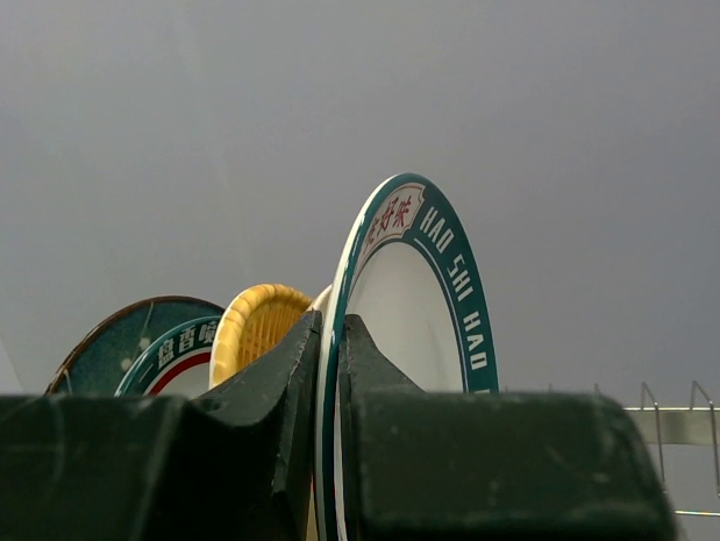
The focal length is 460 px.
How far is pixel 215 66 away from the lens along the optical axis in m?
0.440

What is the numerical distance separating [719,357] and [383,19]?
0.415 m

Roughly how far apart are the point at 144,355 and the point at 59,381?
0.037 metres

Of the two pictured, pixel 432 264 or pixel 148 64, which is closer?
pixel 432 264

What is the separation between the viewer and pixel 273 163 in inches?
17.88

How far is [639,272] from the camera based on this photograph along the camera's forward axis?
1.309ft

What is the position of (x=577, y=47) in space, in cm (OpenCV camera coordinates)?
(17.2, -17.7, 36.3)

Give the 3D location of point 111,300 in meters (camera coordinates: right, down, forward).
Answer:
(-0.306, 0.037, 0.549)

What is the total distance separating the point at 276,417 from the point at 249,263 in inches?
17.34

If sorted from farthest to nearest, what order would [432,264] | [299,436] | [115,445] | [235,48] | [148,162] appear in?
[148,162]
[235,48]
[432,264]
[299,436]
[115,445]

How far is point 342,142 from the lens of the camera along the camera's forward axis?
431 mm

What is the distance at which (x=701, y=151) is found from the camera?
1.192ft

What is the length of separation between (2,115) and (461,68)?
20.11 inches

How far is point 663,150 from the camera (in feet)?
1.212

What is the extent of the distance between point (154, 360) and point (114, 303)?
1.226ft

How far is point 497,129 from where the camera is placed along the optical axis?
39.6 centimetres

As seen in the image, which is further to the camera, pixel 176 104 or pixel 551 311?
pixel 176 104

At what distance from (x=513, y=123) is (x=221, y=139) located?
0.920ft

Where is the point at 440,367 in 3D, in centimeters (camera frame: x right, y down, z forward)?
(4.4, 5.4, 25.5)

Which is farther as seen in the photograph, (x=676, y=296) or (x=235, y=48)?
(x=235, y=48)

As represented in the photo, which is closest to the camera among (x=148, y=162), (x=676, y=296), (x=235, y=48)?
(x=676, y=296)

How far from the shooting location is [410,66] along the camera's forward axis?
39.8cm

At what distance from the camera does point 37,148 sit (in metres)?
0.512
